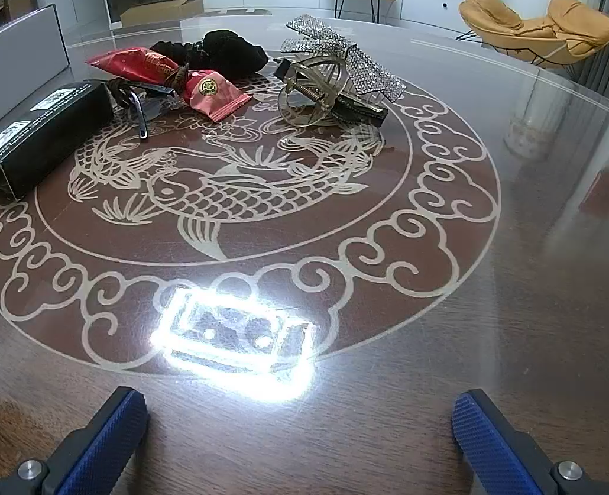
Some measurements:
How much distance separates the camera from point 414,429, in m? It's about 0.106 m away.
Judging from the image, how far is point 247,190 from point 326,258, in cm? 5.9 cm
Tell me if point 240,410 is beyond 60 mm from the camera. yes
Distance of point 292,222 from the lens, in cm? Its depth is about 16.9 cm.
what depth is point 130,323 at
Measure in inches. Roughly 5.1 in.
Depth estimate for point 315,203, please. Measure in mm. Somewhere near 178 mm.
